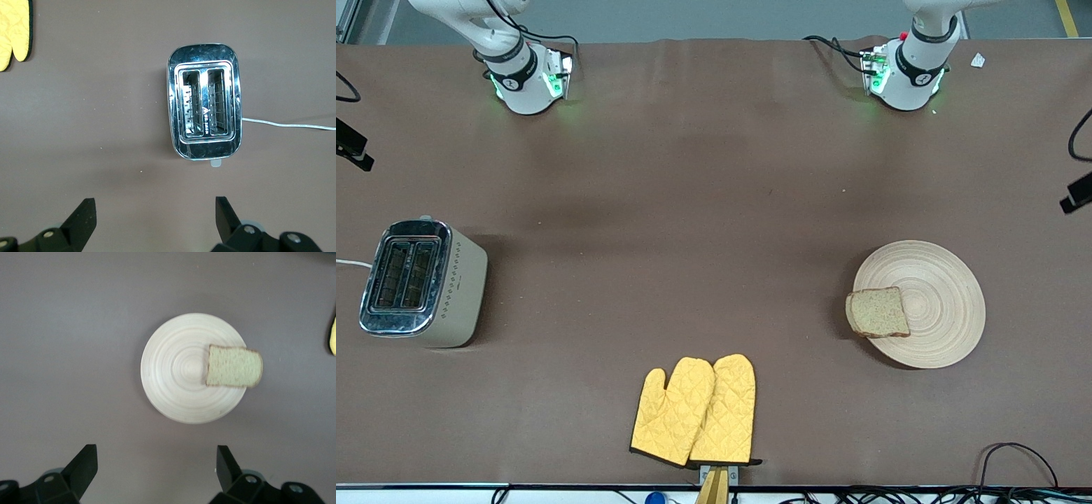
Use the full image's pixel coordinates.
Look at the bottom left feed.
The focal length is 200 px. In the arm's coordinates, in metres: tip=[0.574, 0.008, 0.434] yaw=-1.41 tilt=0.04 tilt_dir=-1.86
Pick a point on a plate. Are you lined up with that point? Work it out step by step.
Plate: at (191, 376)
Spot straight below the gripper: (161, 386)
Offset right in the picture: about 0.088 m
Offset up in the picture: about 0.028 m
Picture right, in the arm's axes = (cos(yaw), sin(yaw)) = (cos(-1.41), sin(-1.41)) = (0.160, -0.987)
Picture up, in the arm's axes = (-sin(yaw), cos(yaw)) = (0.987, 0.160)
Move = offset right * picture right + offset up * picture up = 0.088 * (0.160, -0.987) + 0.028 * (0.987, 0.160) = (0.042, -0.082) m
Target = tip + move = (0.574, 0.008) + (0.042, -0.082) = (0.616, -0.074) m
Distance to move = sqrt(0.042^2 + (-0.082)^2) = 0.092 m
Lined up (within 0.02 m)? 0.092 >= 0.02, so no
